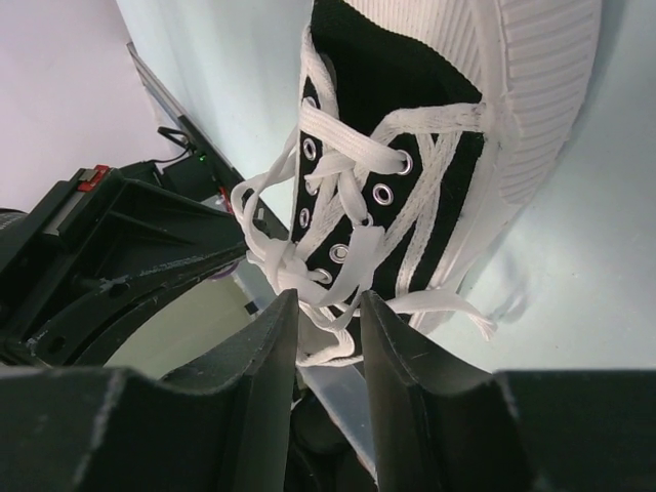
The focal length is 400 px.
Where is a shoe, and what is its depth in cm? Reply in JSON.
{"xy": [438, 108], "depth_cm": 11.3}
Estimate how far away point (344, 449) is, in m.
1.006
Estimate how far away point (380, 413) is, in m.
0.092
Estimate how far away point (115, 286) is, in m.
0.188
